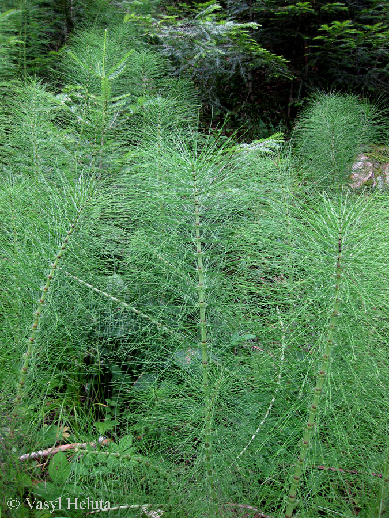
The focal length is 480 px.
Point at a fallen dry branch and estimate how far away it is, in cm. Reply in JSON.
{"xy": [61, 448], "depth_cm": 112.2}
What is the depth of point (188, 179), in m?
1.06
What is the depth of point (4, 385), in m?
1.05
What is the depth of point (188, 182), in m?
1.08
